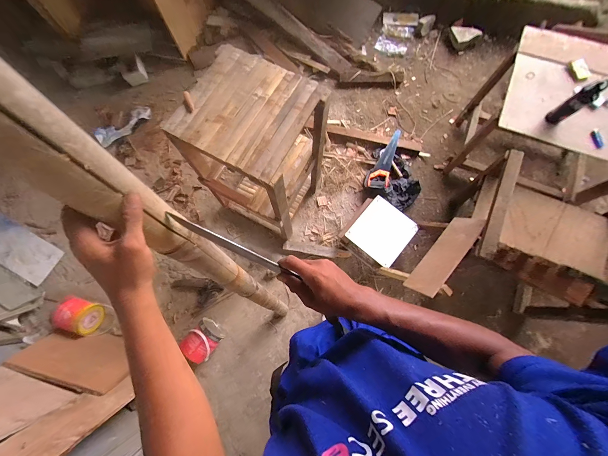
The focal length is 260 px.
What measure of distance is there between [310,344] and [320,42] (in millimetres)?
1998

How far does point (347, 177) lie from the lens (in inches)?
62.96

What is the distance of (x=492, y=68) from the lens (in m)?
1.803

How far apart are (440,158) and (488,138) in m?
0.263

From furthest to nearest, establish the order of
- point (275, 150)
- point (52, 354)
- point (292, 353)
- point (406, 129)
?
1. point (406, 129)
2. point (52, 354)
3. point (275, 150)
4. point (292, 353)

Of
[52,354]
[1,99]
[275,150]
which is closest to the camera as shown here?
[1,99]

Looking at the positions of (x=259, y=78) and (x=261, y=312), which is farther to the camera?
(x=261, y=312)

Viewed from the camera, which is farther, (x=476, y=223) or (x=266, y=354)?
(x=266, y=354)

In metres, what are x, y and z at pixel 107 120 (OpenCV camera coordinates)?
(-1.294, -0.704, 1.677)

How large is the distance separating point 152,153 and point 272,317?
1274mm

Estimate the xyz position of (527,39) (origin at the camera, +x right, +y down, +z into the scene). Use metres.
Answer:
(1.047, -0.882, 1.194)

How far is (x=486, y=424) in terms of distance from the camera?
7.33 inches

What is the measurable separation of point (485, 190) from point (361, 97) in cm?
104.7

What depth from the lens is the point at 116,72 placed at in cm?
172.9

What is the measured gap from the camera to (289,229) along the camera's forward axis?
1255 millimetres

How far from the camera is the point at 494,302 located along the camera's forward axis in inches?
52.66

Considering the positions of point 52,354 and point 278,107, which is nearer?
point 278,107

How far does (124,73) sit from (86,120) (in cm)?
40.5

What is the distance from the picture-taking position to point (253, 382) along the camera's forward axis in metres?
1.317

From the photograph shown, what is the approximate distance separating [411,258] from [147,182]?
1746 mm

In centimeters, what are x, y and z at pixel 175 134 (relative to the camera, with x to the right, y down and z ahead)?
(-41.9, -30.3, 83.0)

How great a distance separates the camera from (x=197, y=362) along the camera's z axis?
123.4 cm

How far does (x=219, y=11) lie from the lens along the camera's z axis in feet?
5.913
